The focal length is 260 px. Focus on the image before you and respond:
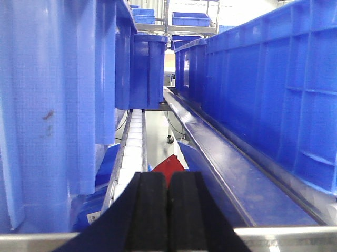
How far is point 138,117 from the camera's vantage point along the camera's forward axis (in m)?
0.53

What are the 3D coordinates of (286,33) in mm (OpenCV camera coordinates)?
(126, -81, 265)

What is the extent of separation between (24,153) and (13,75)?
0.04m

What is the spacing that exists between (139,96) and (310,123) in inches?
16.99

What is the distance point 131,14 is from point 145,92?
0.23 m

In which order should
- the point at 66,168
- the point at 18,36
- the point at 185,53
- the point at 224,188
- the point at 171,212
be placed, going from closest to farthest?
the point at 171,212, the point at 18,36, the point at 66,168, the point at 224,188, the point at 185,53

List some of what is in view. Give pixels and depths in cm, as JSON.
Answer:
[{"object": "steel ledge", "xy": [221, 168], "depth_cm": 28.1}, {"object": "white roller track", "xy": [132, 147], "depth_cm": 37.4}]

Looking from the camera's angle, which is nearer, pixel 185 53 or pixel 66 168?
pixel 66 168

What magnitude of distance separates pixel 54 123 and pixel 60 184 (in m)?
0.04

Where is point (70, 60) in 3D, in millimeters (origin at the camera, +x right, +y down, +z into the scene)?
(-55, -33, 158)

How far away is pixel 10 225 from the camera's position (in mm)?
147

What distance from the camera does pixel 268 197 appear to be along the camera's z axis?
0.832 feet

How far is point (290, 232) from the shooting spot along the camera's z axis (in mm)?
194

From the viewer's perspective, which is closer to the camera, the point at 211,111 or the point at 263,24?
the point at 263,24

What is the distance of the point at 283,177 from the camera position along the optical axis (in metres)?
0.28

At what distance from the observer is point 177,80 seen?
0.93m

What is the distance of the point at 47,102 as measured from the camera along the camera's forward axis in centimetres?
14.4

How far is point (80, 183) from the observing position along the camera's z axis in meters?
0.18
